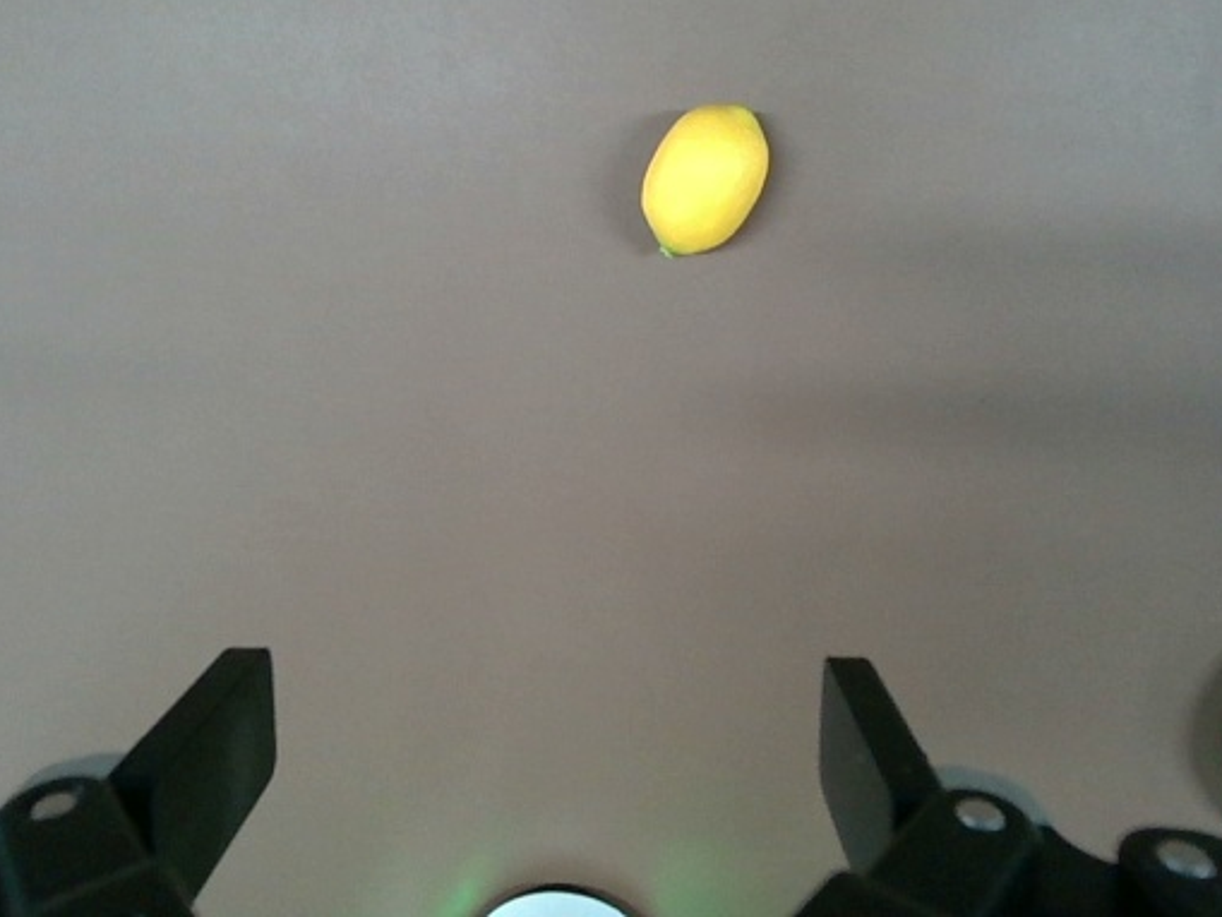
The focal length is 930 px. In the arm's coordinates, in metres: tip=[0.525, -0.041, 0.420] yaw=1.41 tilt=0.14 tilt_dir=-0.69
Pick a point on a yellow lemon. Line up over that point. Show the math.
Yellow lemon: pixel (704, 178)
Going straight down, the gripper lands at: (639, 307)
Gap right in the picture ≈ 0.038 m
Gap up in the picture ≈ 0.080 m
Picture right, in the arm's axes = (cos(yaw), sin(yaw)) = (cos(1.41), sin(1.41)) = (0.160, 0.987)
Picture up, in the arm's axes = (-sin(yaw), cos(yaw)) = (-0.987, 0.160)
Move = gap right * picture right + gap up * picture up = 0.038 * (0.160, 0.987) + 0.080 * (-0.987, 0.160) = (-0.073, 0.050) m
New position = tip + move = (0.525, -0.041) + (-0.073, 0.050) = (0.452, 0.009) m
Length of the move = sqrt((-0.073)^2 + 0.050^2) = 0.088 m
Lined up already (within 0.02 m)? 0.088 >= 0.02, so no
